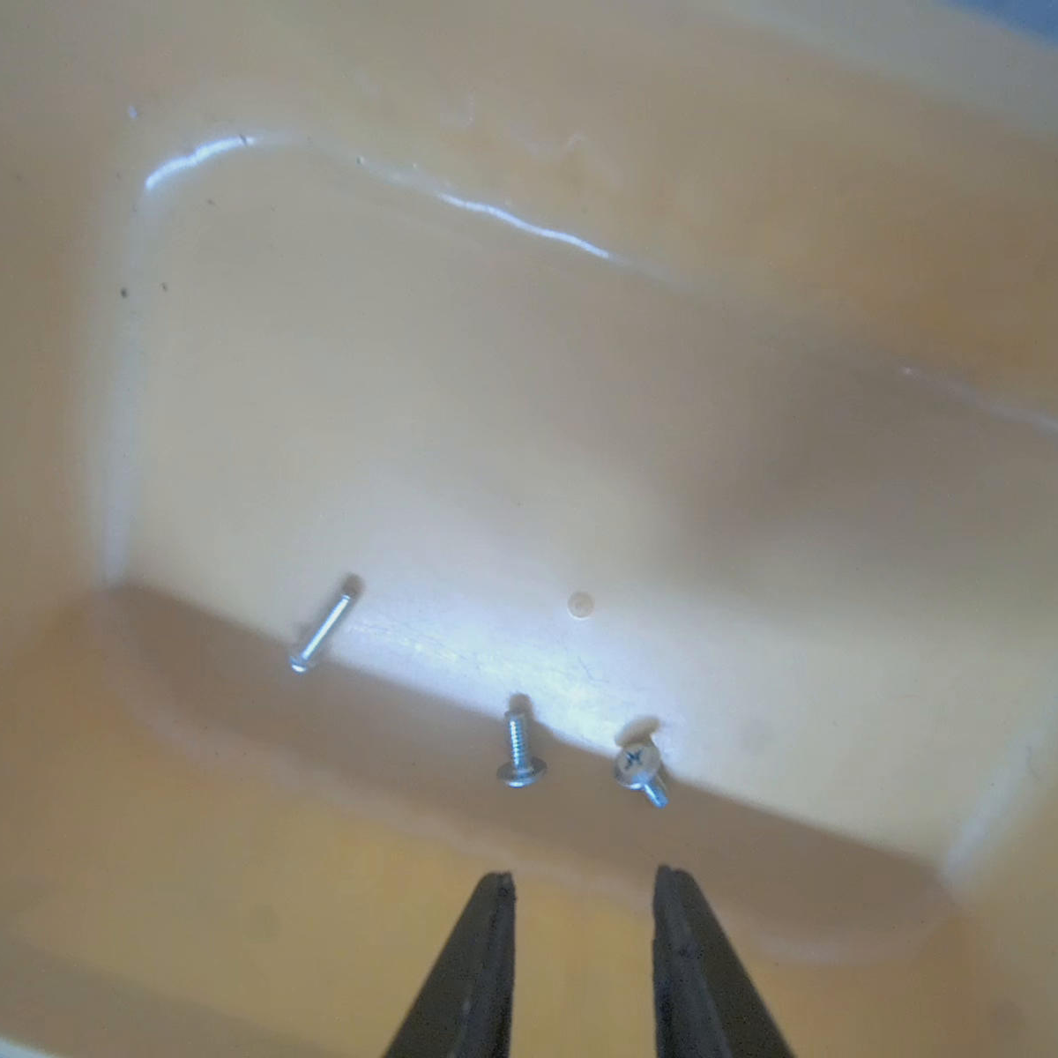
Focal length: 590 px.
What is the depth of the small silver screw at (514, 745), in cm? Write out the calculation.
Real size ≈ 2.0 cm
Endpoints: (506, 713), (526, 786)
Apparent size = √((526 - 506)² + (786 - 713)²) = 76 px
Distance from the camera = focal length × real size / apparent size = 590 × 2.0 / 76 = 15.5 cm
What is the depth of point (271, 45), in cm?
10.3
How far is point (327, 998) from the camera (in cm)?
11.7
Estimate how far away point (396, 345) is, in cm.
12.2
